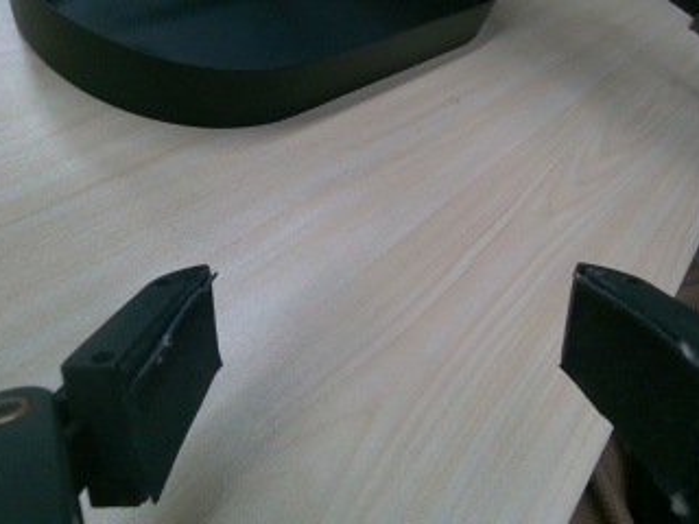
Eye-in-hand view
The surface at (562, 444) is how far from the camera (mm)? Roughly is fine. Spell it out. Answer: One hundred sixty-six millimetres.
How far is the surface at (595, 453) from me, looking through this camera (mm)? Roughly is fine. Spell it out. Answer: One hundred sixty-eight millimetres.
Relative to the surface at (317, 245), how far back does the surface at (389, 86) sit (mm)? Roughly is fine. Spell it out. Answer: Seventy millimetres.
Is the distance from the camera to the surface at (95, 350) greater than the distance to the surface at (354, 466)? Return a boolean. Answer: False
How far do you reckon the surface at (95, 350) is from the surface at (317, 245) (mm)? Roughly is fine. Spell it out. Answer: One hundred sixteen millimetres.
Please compute the straight-line distance between the surface at (562, 444) and the surface at (389, 86). (in mm) Roughly is fine. Spell it out. Answer: One hundred eighty-five millimetres.
Find the distance between the surface at (595, 453) and the surface at (354, 466). (in mm) Roughly is fine. Spell it out. Answer: Ninety millimetres.
